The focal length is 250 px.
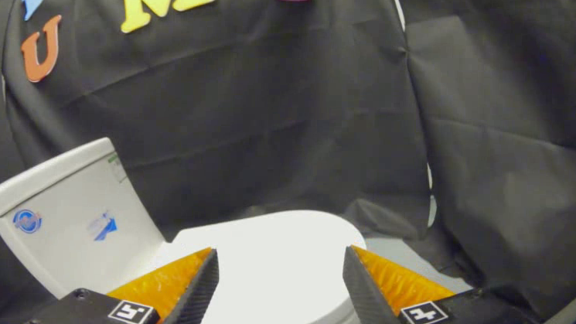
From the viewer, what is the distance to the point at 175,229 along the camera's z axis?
0.938 meters

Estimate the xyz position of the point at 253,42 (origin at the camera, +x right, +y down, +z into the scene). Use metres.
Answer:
(-0.103, -0.415, 0.670)

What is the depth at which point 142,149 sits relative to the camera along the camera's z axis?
0.773 m

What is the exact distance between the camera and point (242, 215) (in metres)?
0.926

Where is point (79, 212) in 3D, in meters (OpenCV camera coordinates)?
(-0.388, 0.113, 0.330)

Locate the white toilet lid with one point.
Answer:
(271, 275)

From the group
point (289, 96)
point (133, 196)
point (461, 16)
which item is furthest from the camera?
point (289, 96)

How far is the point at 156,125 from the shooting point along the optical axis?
0.743 m

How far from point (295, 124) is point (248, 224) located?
0.435 meters

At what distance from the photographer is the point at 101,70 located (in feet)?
1.941

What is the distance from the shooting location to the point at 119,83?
0.637 m

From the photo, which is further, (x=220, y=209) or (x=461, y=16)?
(x=220, y=209)

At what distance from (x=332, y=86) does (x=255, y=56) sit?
266 mm

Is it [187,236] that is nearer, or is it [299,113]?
[187,236]

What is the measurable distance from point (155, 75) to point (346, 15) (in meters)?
0.638

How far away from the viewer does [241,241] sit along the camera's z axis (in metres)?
0.462

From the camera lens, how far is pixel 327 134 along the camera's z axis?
81.9 cm

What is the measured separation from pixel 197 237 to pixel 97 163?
0.298 m
